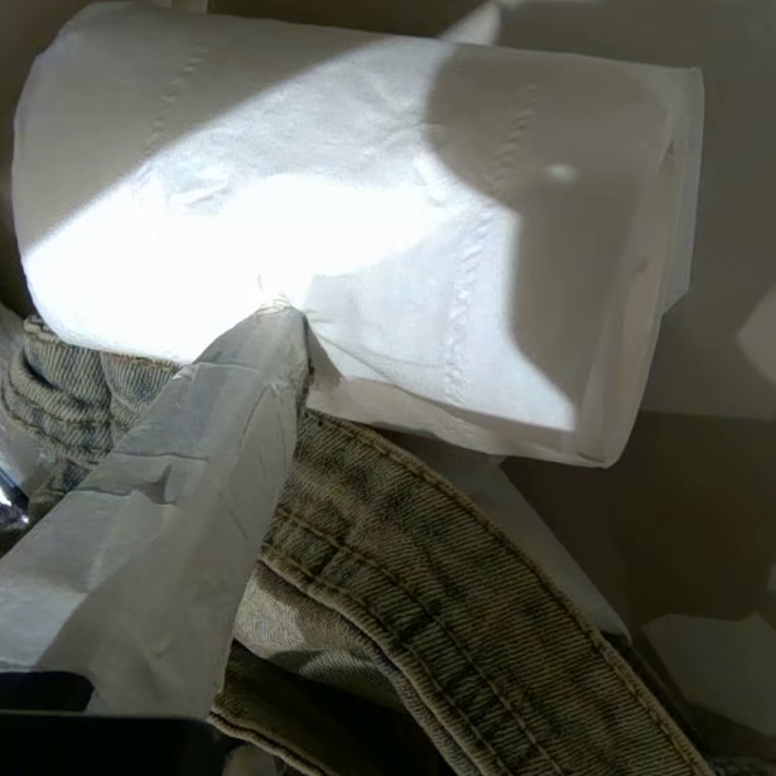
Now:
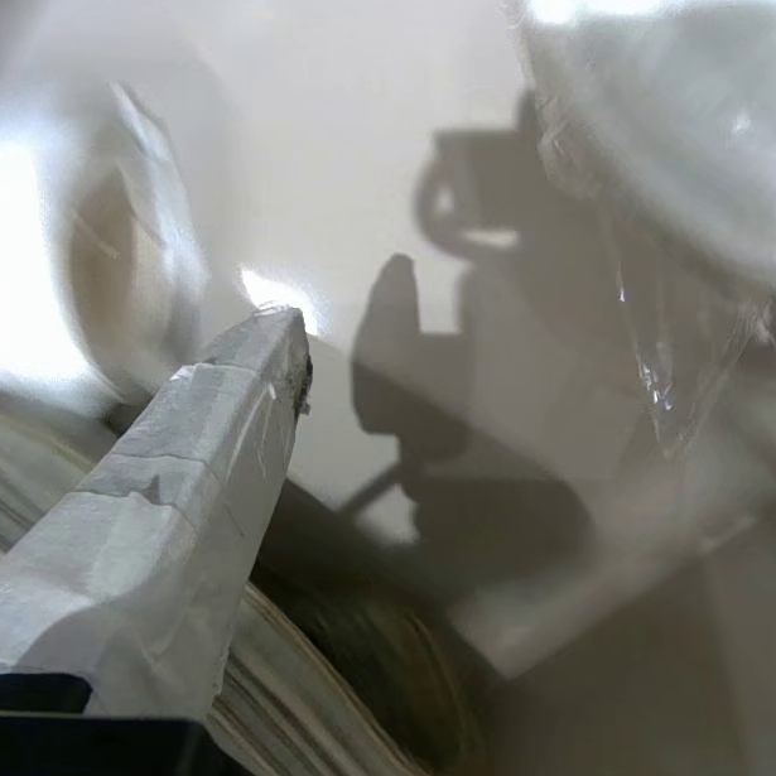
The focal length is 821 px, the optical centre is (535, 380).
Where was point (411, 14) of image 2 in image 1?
out of view
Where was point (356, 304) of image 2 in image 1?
out of view
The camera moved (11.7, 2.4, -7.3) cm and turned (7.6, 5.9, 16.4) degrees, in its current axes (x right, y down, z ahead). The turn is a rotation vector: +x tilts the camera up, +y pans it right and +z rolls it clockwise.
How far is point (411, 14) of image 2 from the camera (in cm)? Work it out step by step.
Match in image 1: out of view, so can't triangulate
Estimated depth ≈ 19.3 cm
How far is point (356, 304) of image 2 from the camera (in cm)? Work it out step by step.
Match in image 1: out of view, so can't triangulate
Estimated depth ≈ 23.2 cm
